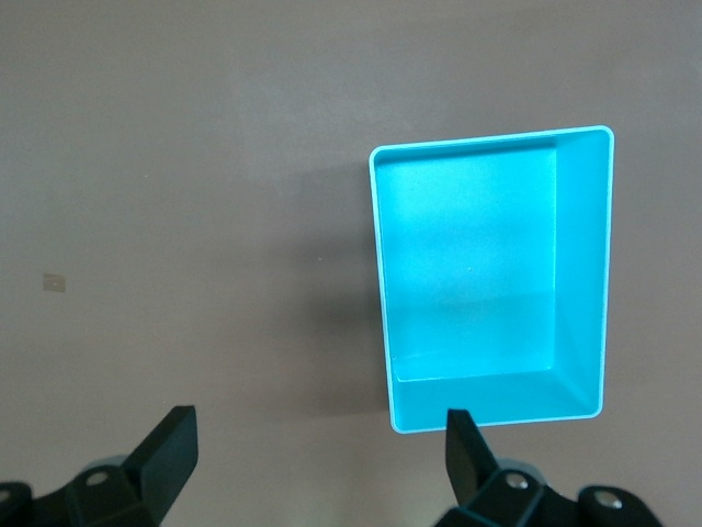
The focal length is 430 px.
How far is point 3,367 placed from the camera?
583 millimetres

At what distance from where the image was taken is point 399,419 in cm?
49.9

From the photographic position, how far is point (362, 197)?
527 mm

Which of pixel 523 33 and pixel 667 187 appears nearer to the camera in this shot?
pixel 523 33

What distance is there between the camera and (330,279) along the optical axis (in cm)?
55.1

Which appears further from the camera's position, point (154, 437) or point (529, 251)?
point (529, 251)

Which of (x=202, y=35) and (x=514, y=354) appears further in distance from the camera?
(x=514, y=354)

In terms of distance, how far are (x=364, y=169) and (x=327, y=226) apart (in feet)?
0.276

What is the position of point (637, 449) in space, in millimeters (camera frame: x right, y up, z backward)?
(405, -263, -599)

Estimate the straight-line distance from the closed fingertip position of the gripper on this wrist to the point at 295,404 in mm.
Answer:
452

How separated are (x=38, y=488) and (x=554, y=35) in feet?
3.041

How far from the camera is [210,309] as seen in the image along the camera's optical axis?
561 mm

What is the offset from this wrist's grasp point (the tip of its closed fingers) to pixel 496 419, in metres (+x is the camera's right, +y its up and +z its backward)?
(0.176, -0.119, -0.325)

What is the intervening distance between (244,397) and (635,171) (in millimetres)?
586

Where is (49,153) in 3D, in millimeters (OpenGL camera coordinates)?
(-376, 139, -520)

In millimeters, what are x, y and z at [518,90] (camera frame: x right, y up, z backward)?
(195, 206, -498)

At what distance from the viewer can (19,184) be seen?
52.9 cm

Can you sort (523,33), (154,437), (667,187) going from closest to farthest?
(154,437) < (523,33) < (667,187)

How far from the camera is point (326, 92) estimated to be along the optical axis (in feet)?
1.646

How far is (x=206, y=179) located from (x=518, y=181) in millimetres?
384

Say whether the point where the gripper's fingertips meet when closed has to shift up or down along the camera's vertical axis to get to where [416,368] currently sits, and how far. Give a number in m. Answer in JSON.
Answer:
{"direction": "down", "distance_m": 0.080}

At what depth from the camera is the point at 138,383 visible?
586mm

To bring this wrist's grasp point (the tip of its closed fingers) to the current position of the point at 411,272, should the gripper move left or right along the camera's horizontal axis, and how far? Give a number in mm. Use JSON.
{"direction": "right", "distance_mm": 85}

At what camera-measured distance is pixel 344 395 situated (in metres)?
0.586

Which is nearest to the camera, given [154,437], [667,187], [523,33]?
[154,437]

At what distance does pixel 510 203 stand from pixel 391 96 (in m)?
0.196

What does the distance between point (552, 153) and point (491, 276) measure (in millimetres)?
166
